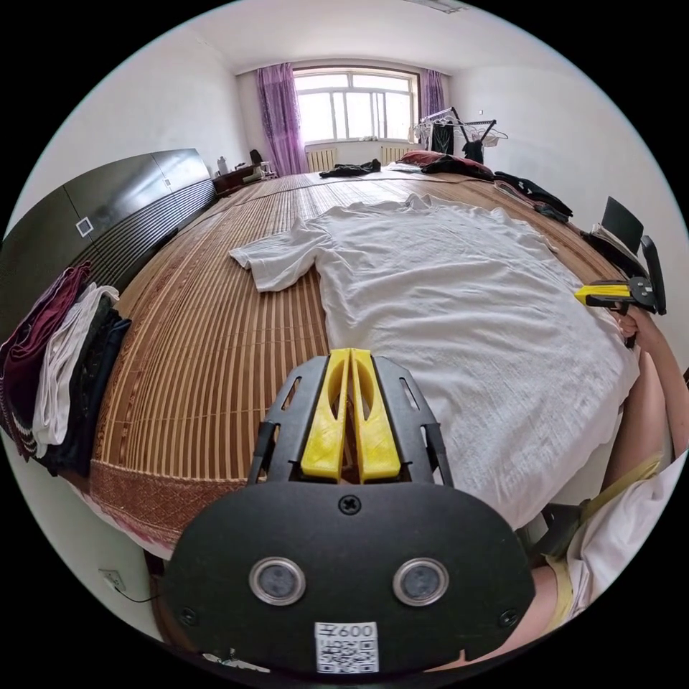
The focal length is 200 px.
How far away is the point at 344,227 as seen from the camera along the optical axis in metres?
0.375

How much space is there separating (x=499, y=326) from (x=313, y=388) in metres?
0.224

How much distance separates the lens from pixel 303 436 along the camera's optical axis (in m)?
0.071

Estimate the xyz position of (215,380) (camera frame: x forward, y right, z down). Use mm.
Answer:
(179, -137, 30)

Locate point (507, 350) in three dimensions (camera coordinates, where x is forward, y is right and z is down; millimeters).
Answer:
(178, 170, 0)

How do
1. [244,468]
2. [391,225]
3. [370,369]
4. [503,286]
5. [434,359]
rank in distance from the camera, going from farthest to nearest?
[391,225]
[503,286]
[434,359]
[244,468]
[370,369]

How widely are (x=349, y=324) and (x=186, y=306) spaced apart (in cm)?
27.0

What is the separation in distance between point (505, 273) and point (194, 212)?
5.337 ft

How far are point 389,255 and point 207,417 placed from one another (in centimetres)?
32.4

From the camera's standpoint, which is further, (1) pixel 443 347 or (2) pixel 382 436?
(1) pixel 443 347

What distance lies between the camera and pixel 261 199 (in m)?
0.650

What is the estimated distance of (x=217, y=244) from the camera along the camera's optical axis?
0.399 meters

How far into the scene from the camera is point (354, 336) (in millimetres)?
206

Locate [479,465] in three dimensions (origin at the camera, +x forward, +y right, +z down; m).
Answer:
(0.122, 0.101, 0.089)

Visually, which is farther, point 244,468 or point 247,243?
point 247,243

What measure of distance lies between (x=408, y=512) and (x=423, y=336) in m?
0.177

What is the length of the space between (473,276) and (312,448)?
0.307 meters

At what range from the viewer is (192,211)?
2.893ft

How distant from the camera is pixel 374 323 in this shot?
0.214 metres

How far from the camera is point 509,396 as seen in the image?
0.150 metres

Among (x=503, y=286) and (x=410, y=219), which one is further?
(x=410, y=219)

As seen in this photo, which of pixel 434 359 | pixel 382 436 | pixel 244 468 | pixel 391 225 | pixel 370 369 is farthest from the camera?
pixel 391 225

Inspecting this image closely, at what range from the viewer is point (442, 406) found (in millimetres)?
155
